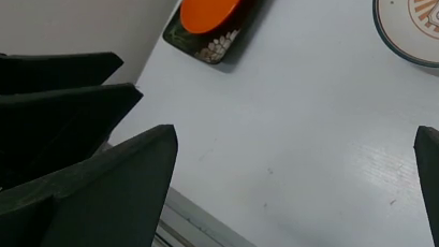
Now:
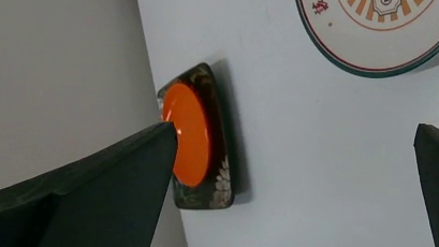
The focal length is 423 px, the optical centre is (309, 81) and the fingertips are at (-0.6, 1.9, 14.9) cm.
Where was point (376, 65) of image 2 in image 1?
[404, 48]
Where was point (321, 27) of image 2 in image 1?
out of view
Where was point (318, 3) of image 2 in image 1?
out of view
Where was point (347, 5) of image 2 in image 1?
[412, 0]
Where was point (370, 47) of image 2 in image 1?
[407, 36]
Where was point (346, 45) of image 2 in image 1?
[392, 23]
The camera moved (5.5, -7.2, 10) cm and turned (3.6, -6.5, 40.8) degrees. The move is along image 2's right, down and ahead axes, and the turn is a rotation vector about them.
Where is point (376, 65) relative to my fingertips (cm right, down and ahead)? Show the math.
Match in image 1: (404, 48)
Lens distortion: small
With the camera's turn undone = (404, 48) rotated by (-3.6, 6.5, -40.8) degrees = (414, 0)
Disparity in y = 0 − 65 = -65 px
Pixels from centre = 0 − 81 = -81 px
Depth = (focal length × move down − pixels from centre × move ahead) ÷ disparity = (423 × (-7.2) − (-81) × 10) ÷ (-65) = (-3045.6 − (-810)) ÷ (-65) = -2235.6 ÷ (-65) = 34.4 cm
Right of the camera = (x − centre x) × depth ÷ focal length = (376 − 309) × 34.4 ÷ 423 = 5.4 cm
Down from the camera = (y − centre y) × depth ÷ focal length = (65 − 81) × 34.4 ÷ 423 = -1.3 cm
Offset = (right, down, depth) − fingertips = (5.4, -1.3, 34.4) − (-0.6, 1.9, 14.9) = (6.0, -3.2, 19.5) cm
Between the fingers? no
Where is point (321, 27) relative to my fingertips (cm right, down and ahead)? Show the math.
Match in image 1: out of view, so can't triangulate
Depth ≈ 39.4 cm
Right of the camera = (x − centre x) × depth ÷ focal length = (321 − 309) × 39.4 ÷ 423 = 1.1 cm
Down from the camera = (y − centre y) × depth ÷ focal length = (27 − 81) × 39.4 ÷ 423 = -5.0 cm
Offset = (right, down, depth) − fingertips = (1.1, -5.0, 39.4) − (-0.6, 1.9, 14.9) = (1.7, -6.9, 24.5) cm
Between the fingers? no
